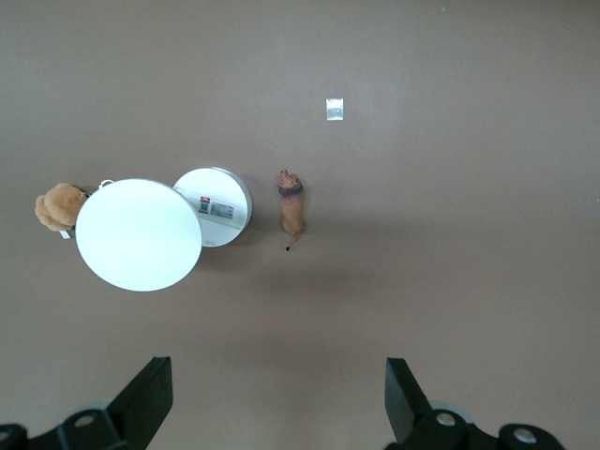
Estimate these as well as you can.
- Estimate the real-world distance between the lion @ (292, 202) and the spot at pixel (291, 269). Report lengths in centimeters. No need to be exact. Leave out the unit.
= 13
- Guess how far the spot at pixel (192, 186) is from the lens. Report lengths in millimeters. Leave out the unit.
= 530
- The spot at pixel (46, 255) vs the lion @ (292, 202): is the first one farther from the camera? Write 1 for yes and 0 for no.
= 1
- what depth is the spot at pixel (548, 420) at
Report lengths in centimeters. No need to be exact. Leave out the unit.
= 62
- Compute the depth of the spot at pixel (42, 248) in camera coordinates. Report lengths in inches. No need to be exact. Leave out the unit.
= 24
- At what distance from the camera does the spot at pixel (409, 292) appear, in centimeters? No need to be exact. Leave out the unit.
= 58
